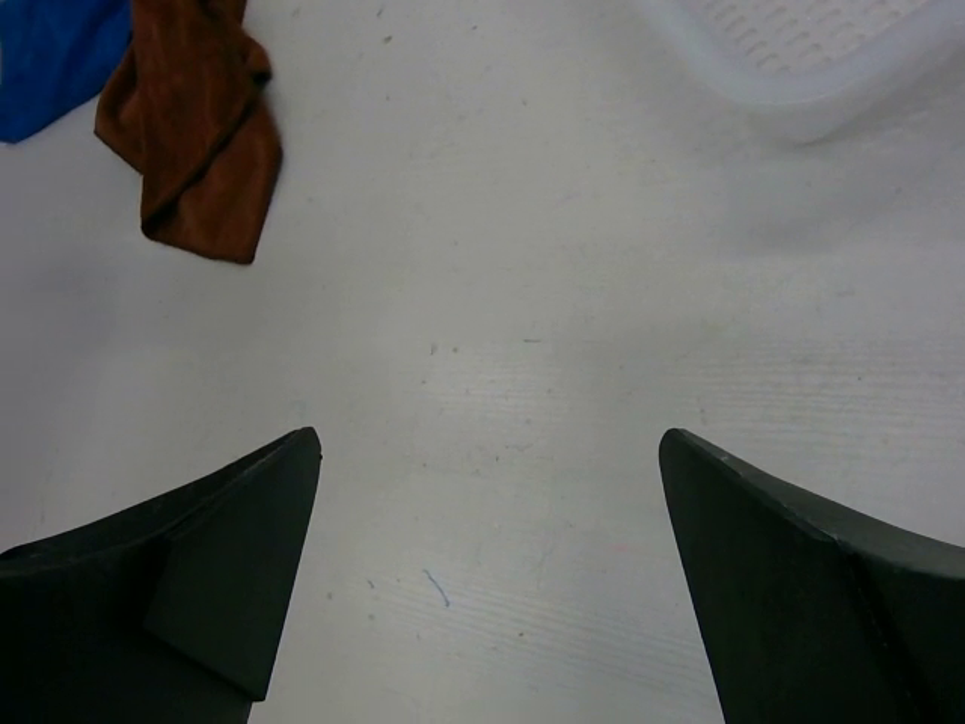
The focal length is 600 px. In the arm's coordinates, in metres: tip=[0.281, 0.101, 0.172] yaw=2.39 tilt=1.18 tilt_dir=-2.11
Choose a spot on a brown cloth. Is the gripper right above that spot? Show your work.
Brown cloth: pixel (183, 112)
Where the gripper would land: (640, 481)
Gap right in the picture ~ -0.325 m
Gap up in the picture ~ 0.286 m
Picture right, in the arm's axes = (cos(yaw), sin(yaw)) = (cos(2.39), sin(2.39)) = (-0.731, 0.683)
Picture up, in the arm's axes = (-sin(yaw), cos(yaw)) = (-0.683, -0.731)
Move = gap right * picture right + gap up * picture up = -0.325 * (-0.731, 0.683) + 0.286 * (-0.683, -0.731) = (0.042, -0.431) m
Target = tip + move = (0.281, 0.101) + (0.042, -0.431) = (0.323, -0.330) m
Length of the move = sqrt(0.042**2 + (-0.431)**2) = 0.433 m
Lined up (within 0.02 m)? 0.433 >= 0.02, so no
